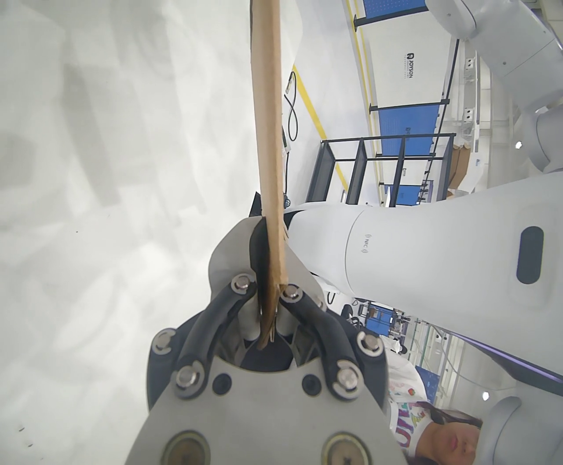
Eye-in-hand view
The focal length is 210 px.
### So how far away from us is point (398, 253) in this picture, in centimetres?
36.3

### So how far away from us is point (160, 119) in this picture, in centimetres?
23.5

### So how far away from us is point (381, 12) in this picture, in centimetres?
212.1

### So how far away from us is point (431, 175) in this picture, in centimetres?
325.7

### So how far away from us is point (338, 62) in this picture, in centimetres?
212.5

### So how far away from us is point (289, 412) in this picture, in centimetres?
5.1

